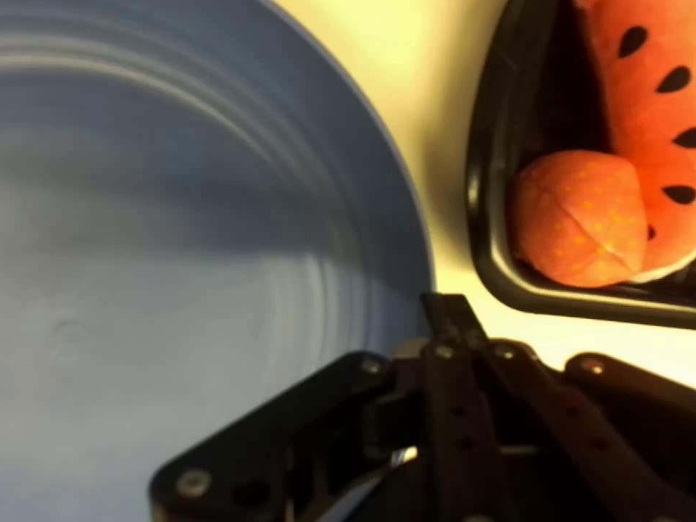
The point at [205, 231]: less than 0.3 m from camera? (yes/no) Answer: yes
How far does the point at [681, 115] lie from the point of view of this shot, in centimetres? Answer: 18.6 cm
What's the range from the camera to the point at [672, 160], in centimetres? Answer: 19.5 cm
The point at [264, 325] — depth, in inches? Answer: 8.2 in
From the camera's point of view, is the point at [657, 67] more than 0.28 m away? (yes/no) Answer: no
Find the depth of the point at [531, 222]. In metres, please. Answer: 0.191 m
